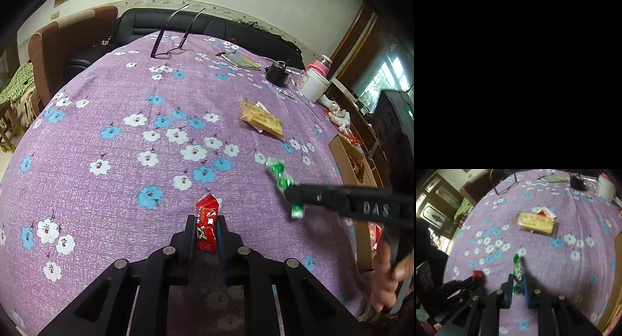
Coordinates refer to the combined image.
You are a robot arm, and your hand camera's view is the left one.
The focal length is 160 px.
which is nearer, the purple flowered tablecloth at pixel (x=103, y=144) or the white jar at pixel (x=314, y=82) The purple flowered tablecloth, by the look of it.
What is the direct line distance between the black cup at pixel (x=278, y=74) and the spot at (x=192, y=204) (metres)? Estimated: 0.425 m.
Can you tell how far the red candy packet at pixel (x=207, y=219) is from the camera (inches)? It's 4.3 in away.
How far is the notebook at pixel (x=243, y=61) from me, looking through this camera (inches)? The notebook at pixel (x=243, y=61) sits about 14.8 in away.
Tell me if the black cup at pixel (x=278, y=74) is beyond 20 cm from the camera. Yes.
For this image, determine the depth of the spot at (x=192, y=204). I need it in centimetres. About 13.9 cm from the camera.
